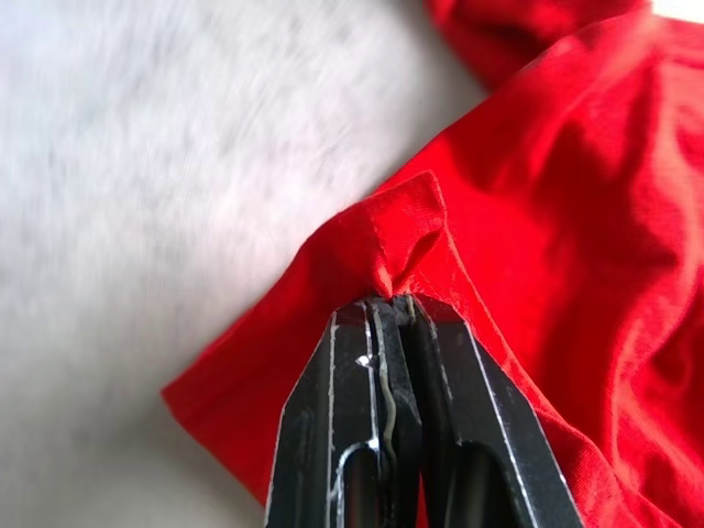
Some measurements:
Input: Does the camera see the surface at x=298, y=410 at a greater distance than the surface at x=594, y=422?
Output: no
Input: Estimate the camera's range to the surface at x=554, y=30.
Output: Close to 155 millimetres.
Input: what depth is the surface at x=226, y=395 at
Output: The camera is 120 millimetres from the surface at x=226, y=395.
